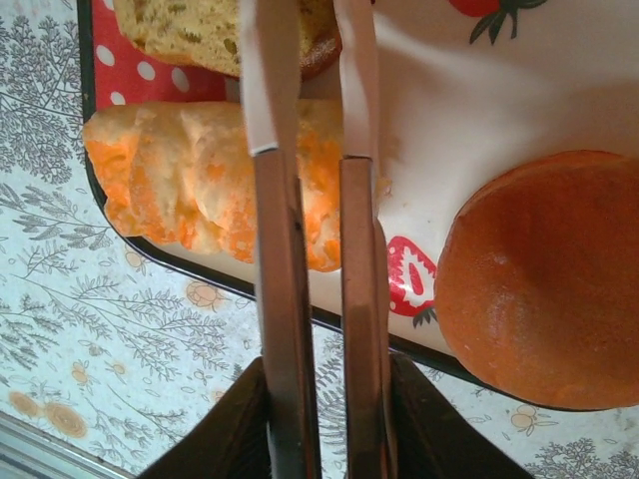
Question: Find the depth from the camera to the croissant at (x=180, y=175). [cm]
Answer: Around 13.2 cm.

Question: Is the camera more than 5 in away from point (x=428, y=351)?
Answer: yes

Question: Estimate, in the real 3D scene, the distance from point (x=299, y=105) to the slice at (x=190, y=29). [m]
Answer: Around 0.048 m, point to point.

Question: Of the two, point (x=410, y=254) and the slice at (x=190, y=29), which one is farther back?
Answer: Point (x=410, y=254) is more distant.

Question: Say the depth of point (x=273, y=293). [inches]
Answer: The camera is 2.9 in from point (x=273, y=293).

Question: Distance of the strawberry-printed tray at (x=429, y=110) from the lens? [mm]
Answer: Roughly 144 mm from the viewpoint.

